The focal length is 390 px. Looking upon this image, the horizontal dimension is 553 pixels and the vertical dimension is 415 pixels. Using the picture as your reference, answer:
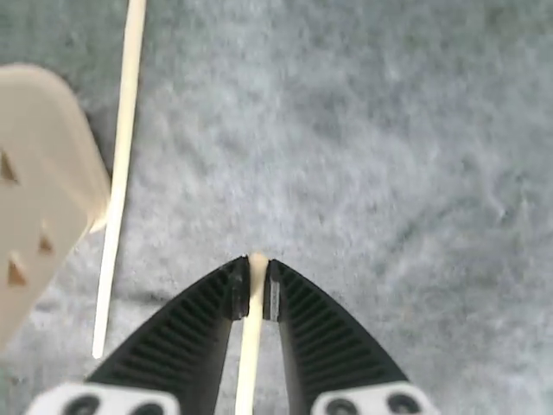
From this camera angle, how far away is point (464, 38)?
140 mm

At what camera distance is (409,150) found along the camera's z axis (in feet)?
0.53

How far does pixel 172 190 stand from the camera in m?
0.17

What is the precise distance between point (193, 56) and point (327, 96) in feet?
0.17

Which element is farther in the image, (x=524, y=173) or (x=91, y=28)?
(x=524, y=173)

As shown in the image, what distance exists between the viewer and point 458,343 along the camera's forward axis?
212 millimetres

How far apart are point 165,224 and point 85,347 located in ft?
0.33

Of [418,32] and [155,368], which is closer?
[155,368]

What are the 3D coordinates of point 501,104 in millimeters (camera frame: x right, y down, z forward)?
(84, -40, 151)

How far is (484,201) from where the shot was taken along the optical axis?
17.1 centimetres

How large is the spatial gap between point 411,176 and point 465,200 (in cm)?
2.7

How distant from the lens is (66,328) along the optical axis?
21.3 cm

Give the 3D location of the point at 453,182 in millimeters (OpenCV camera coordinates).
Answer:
(72, -11, 167)

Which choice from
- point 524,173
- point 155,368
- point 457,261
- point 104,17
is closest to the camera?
point 155,368

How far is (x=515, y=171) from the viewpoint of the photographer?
0.537 ft

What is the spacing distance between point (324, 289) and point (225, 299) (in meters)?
0.10

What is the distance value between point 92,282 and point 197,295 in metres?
0.12

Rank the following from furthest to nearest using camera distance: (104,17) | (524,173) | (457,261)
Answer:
1. (457,261)
2. (524,173)
3. (104,17)

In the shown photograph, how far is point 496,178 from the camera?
166mm

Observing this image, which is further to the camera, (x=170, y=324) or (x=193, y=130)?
(x=193, y=130)

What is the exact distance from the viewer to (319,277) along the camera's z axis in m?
0.19

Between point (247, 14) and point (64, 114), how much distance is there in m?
0.08

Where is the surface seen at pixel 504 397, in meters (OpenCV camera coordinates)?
(0.132, 0.114, 0.234)
